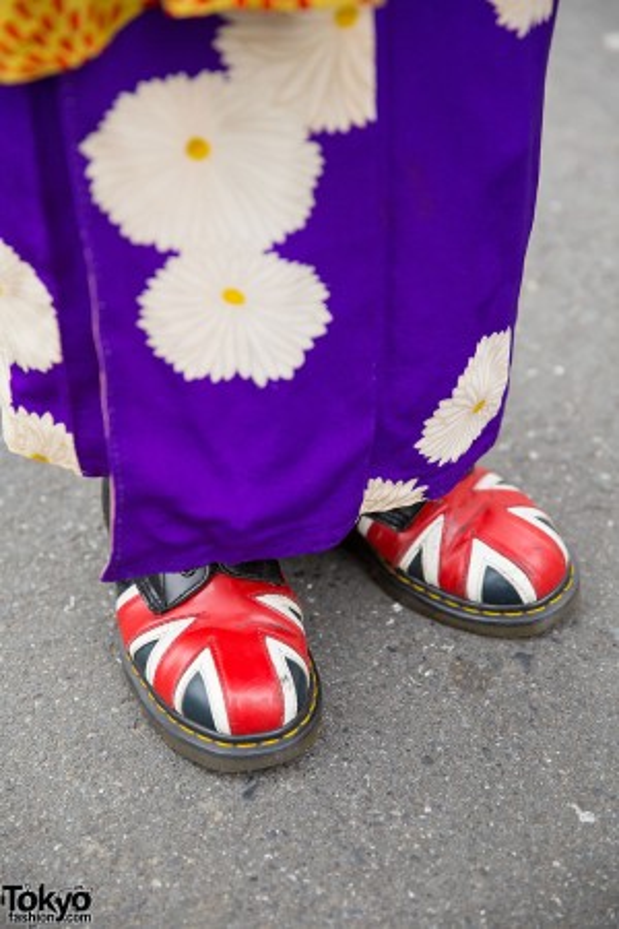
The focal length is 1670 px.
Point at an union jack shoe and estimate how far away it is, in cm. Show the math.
Pixel: (473, 558)
Edge pixels: (353, 533), (576, 583)
Span in the image = √((576 − 353)² + (583 − 533)²) = 229 px
Physical span ≈ 13.5 cm
Distance = focal length × physical span / span in the image = 1670 × 13.5 / 229 = 98.4 cm
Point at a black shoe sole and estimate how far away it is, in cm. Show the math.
Pixel: (469, 610)
Edge pixels: (345, 548), (566, 618)
Span in the image = √((566 − 345)² + (618 − 548)²) = 232 px
Physical span ≈ 13.7 cm
Distance = focal length × physical span / span in the image = 1670 × 13.7 / 232 = 98.6 cm
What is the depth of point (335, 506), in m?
0.879
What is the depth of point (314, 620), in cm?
100.8
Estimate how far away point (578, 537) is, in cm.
107.4
